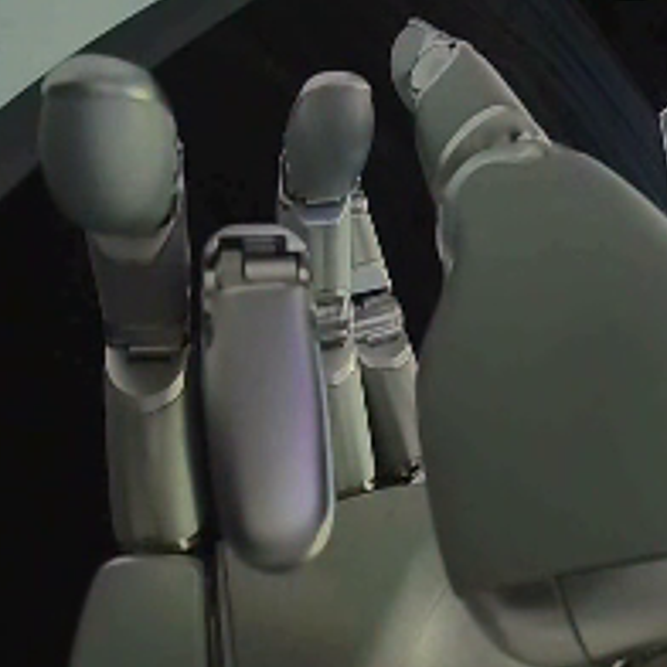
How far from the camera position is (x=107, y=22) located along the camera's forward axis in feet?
0.771

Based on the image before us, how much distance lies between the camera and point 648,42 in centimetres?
189.8

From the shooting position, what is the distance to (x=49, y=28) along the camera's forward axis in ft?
0.641

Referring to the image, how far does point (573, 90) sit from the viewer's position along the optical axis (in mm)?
1636

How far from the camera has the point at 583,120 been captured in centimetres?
160.4

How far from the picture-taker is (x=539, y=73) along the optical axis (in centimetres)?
153.0
